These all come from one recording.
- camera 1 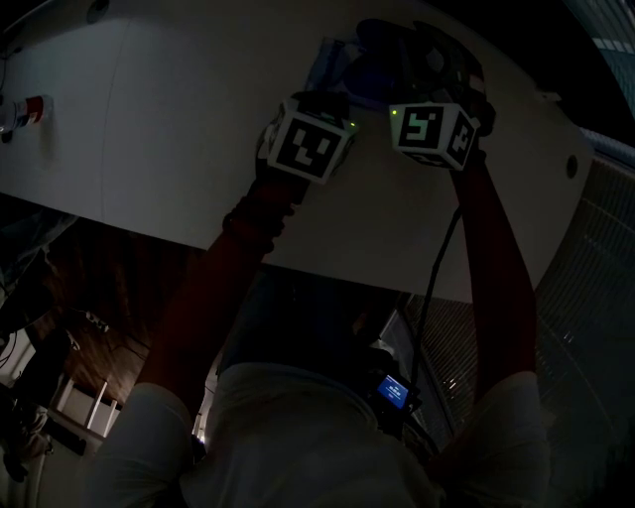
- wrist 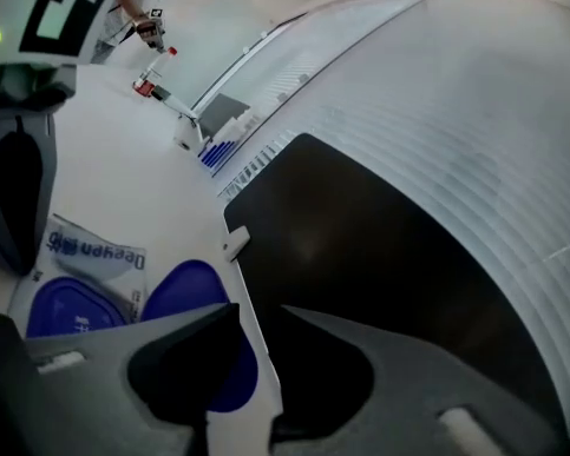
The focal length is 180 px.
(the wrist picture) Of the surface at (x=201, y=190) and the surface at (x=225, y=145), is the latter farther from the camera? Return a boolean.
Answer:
true
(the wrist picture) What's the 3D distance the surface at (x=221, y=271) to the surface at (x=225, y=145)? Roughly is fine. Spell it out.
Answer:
thirty-nine centimetres
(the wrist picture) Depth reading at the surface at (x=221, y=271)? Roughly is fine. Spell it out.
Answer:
twenty-six centimetres
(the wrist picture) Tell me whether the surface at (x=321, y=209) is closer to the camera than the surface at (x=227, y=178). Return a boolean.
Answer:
true
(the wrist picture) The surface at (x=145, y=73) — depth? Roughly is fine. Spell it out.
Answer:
thirty-six centimetres
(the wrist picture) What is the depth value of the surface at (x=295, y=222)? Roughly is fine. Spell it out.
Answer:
twenty-five centimetres
